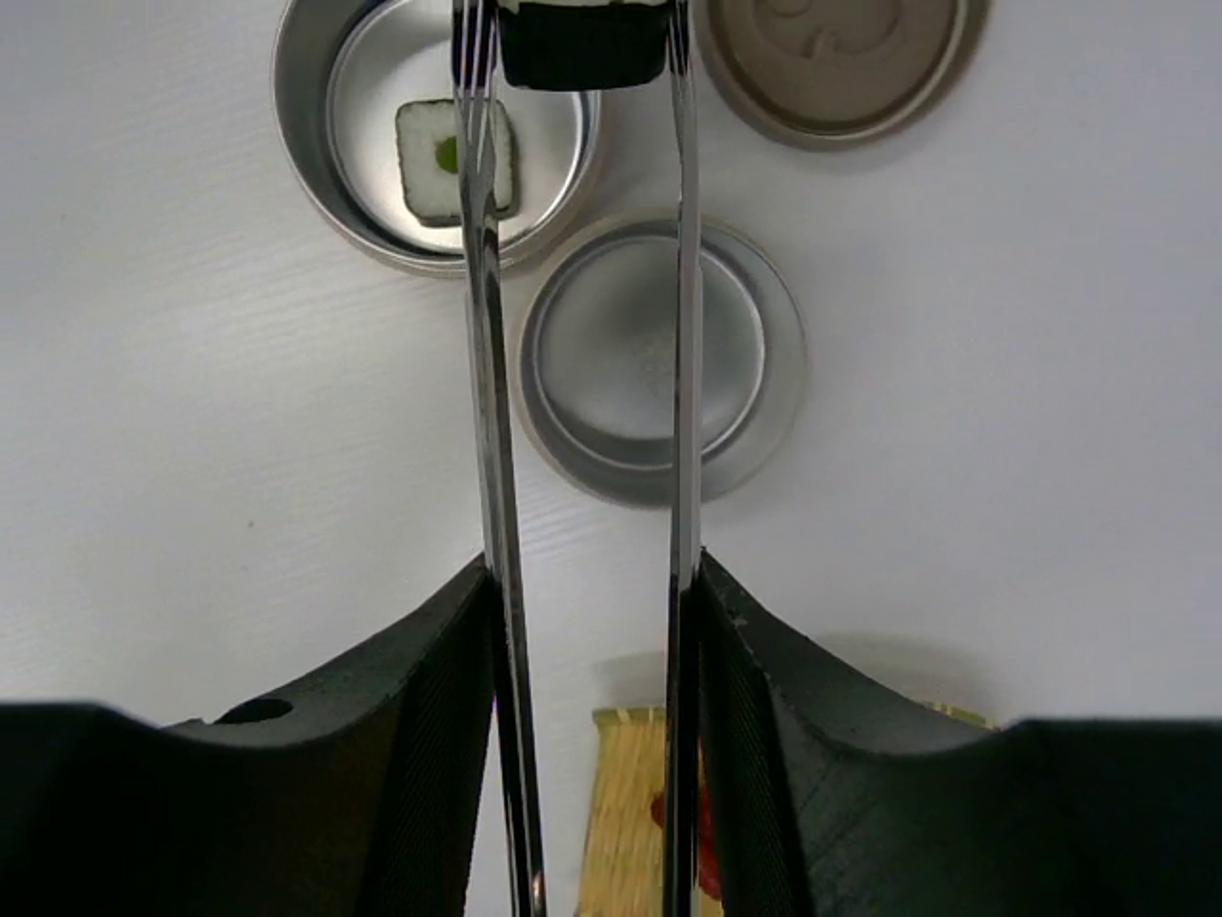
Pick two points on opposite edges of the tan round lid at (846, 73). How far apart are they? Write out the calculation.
Actual size ≈ 10.0 cm
Edges: (713, 73), (957, 73)
Apparent size = 957 - 713 = 244 px
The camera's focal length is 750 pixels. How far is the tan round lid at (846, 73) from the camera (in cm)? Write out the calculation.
Distance from the camera = focal length · actual size / apparent size = 750 · 10.0 / 244 = 30.7 cm
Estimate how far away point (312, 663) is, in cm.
34.8
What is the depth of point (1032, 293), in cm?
33.4
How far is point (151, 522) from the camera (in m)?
0.327
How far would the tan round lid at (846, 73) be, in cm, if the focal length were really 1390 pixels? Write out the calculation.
Distance from the camera = focal length · actual size / apparent size = 1390 · 10.0 / 244 = 57.0 cm
